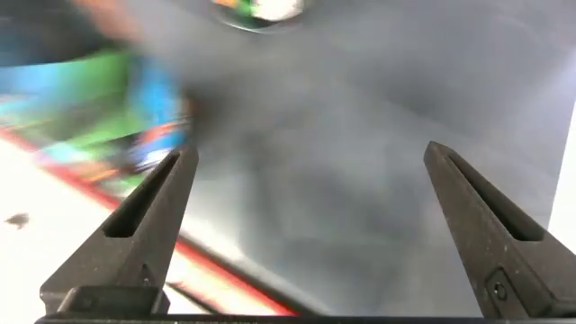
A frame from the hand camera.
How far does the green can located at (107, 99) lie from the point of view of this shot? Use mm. 199mm.
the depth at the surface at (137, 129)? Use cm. 19.1cm.
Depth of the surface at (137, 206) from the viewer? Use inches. 3.3in.
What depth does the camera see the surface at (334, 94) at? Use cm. 19.8cm.
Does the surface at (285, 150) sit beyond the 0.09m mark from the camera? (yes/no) Yes.
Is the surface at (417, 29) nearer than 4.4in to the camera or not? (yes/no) No.
